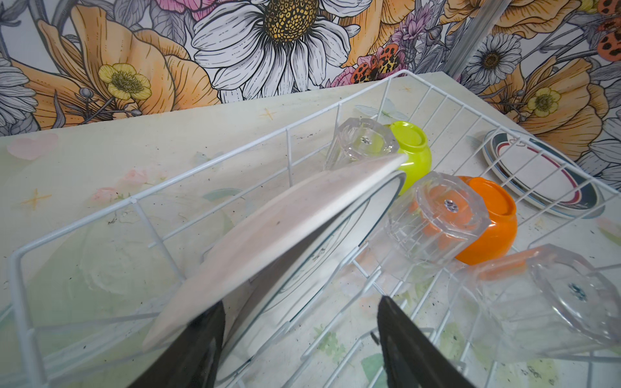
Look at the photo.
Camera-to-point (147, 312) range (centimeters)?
20.9 cm
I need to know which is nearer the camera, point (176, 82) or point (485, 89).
point (176, 82)
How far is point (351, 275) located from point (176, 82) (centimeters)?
39.7 cm
